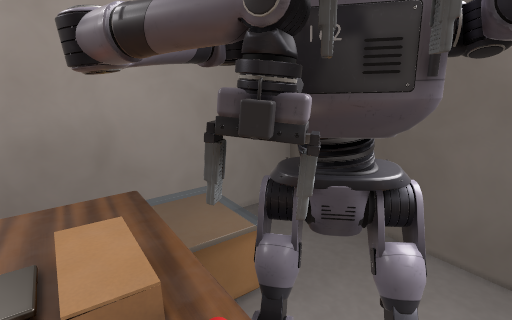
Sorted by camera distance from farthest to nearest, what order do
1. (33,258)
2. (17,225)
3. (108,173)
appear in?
(108,173)
(17,225)
(33,258)

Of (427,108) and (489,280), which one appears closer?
(427,108)

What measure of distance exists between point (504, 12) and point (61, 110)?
1.965 m

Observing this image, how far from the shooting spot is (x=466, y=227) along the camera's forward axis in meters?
1.650

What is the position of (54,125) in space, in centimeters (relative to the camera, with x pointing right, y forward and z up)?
(-114.9, 174.0, 19.7)

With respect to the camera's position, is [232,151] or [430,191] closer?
[430,191]

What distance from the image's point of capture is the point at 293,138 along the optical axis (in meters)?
0.306

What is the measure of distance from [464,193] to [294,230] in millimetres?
1325

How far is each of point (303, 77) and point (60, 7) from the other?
5.620ft

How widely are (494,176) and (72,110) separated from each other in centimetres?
228.9

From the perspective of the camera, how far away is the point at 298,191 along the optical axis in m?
0.328

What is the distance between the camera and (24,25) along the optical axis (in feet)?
5.189

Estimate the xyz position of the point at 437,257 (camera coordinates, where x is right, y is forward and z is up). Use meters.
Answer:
(1.077, 1.810, -0.579)

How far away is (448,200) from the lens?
1.704 metres

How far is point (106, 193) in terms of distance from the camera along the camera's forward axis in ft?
6.465

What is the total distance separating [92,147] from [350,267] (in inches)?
66.84

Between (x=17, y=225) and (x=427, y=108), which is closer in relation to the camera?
(x=427, y=108)

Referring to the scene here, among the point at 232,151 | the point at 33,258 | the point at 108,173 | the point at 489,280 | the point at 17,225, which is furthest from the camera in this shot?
the point at 232,151

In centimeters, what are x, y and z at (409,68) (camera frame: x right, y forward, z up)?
(26.7, 53.1, 15.9)

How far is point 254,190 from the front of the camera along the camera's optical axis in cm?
264.8

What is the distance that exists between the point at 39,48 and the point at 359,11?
1773 mm

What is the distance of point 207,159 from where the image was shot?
342 mm

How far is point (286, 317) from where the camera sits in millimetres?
769
